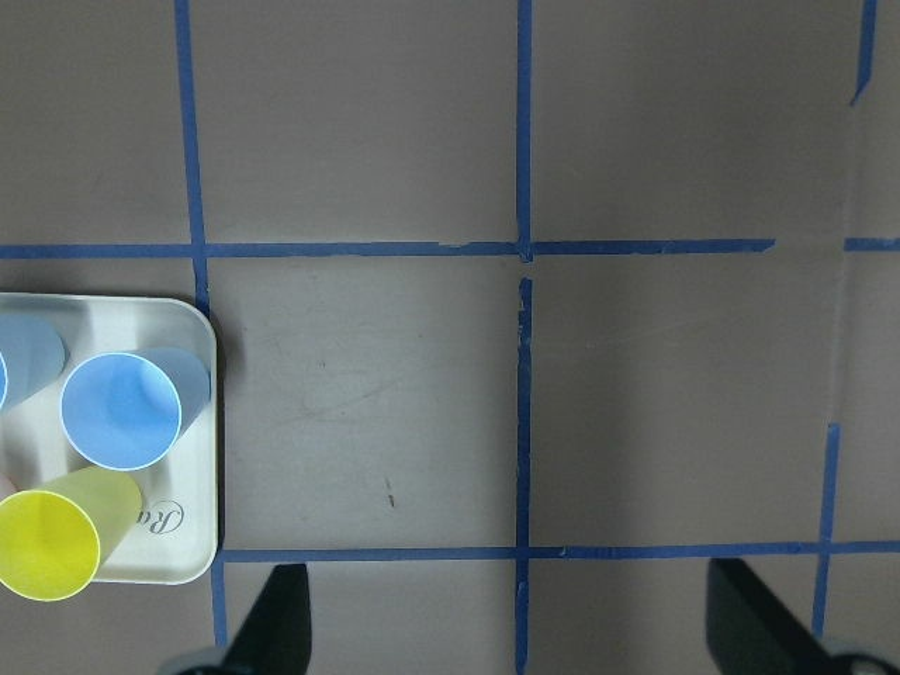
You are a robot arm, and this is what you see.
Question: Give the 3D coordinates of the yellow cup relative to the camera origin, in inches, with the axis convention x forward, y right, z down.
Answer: 18.5, -11.1, 5.3

